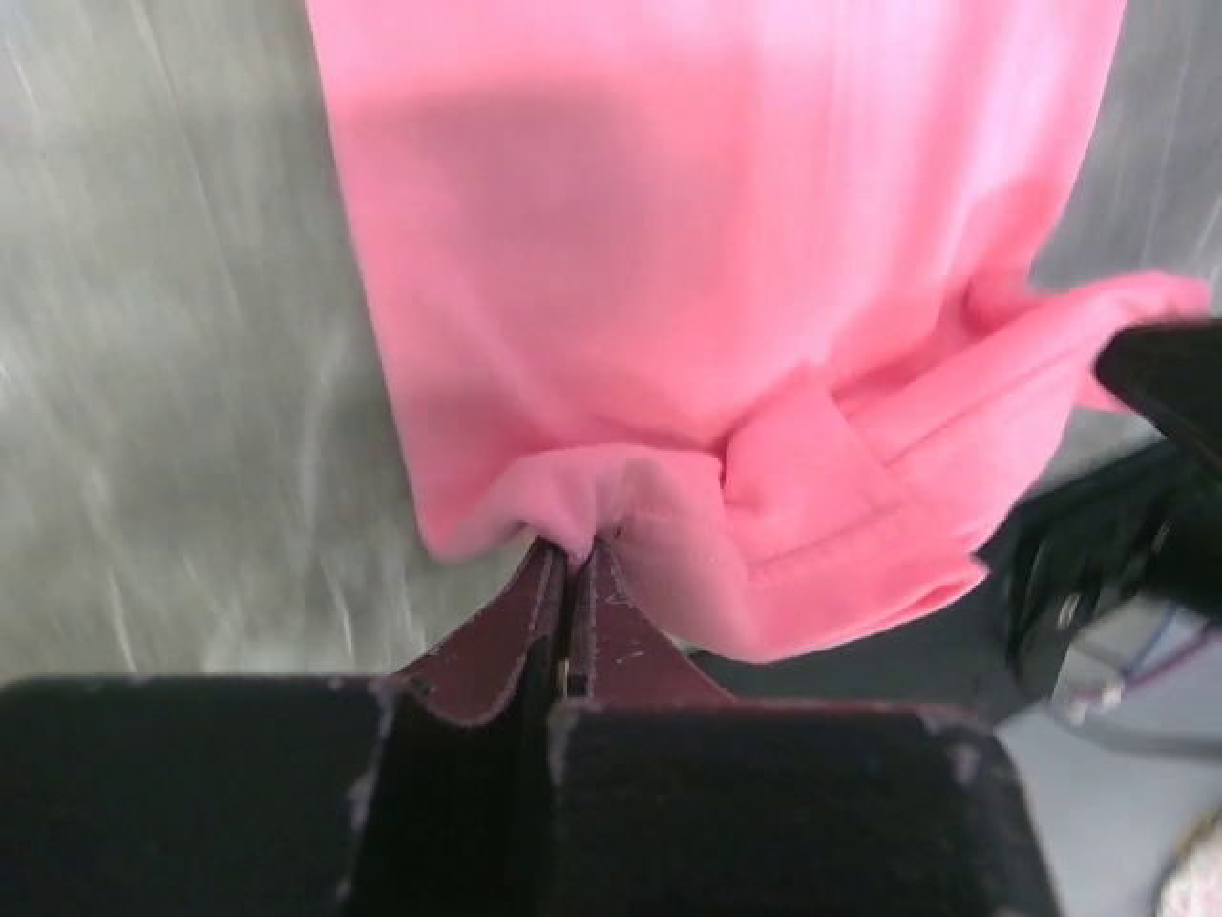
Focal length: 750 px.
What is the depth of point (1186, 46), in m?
0.229
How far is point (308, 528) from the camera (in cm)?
15.8
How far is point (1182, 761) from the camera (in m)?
0.532
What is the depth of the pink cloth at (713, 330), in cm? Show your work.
Actual size ~ 16.6 cm
Opposite edges: (377, 330), (1114, 330)
Size in the image = 1114 - 377 = 737 px
Depth = focal length * actual size / size in the image = 750 * 16.6 / 737 = 16.9 cm
